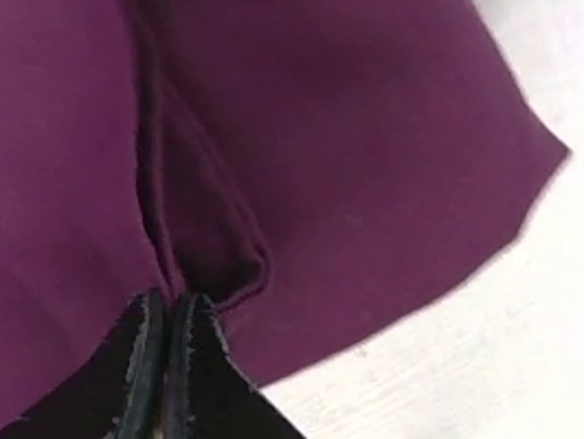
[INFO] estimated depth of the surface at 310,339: 18.7 centimetres
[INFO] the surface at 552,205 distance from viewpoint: 26.7 centimetres
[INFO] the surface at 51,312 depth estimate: 17.8 centimetres
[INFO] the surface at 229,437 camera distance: 8.4 centimetres
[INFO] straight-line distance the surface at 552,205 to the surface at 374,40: 11.9 centimetres
